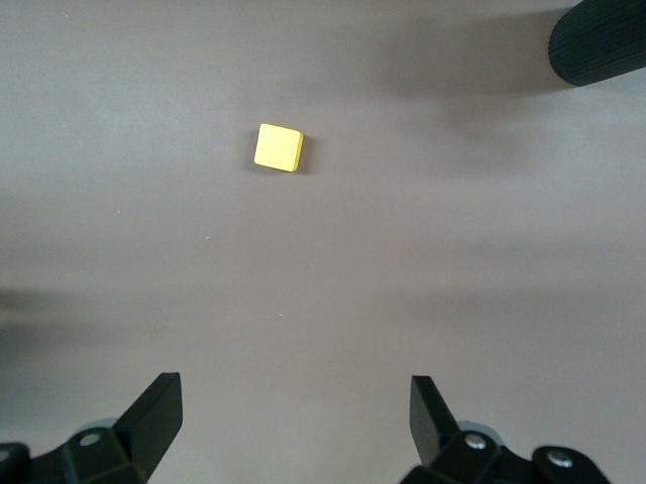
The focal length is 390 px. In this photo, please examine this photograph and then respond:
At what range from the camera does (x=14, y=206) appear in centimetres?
55.0

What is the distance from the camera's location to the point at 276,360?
1.944 ft

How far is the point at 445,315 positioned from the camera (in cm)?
57.0

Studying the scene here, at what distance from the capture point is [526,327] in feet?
1.874

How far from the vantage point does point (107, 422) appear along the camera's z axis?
62.1 cm

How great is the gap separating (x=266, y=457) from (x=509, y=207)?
0.537 m

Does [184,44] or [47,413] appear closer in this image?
[184,44]

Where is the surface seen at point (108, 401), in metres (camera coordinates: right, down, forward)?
(-0.345, 0.252, 0.615)

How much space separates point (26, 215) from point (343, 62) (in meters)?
0.493

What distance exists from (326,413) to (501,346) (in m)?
0.286

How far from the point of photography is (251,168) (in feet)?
1.746

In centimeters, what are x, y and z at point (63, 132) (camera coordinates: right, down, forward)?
(-35.8, -15.2, 52.7)

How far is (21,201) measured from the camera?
549mm

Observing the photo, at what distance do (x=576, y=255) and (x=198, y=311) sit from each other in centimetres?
55.1

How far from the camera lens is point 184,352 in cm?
59.4

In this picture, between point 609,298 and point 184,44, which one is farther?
point 609,298

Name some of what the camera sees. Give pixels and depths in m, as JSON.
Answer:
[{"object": "block", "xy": [279, 147], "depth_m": 0.480}]
